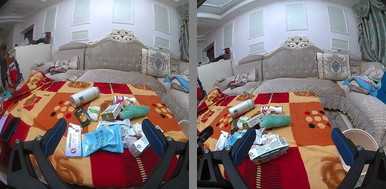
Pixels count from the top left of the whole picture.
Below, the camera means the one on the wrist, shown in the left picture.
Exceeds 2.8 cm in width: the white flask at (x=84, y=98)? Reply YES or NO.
YES
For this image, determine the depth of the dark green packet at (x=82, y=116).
33 cm
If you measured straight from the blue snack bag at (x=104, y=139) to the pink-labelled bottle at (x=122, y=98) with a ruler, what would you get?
24 cm
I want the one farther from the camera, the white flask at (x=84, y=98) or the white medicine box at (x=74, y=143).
the white flask
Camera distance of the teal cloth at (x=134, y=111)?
33 cm
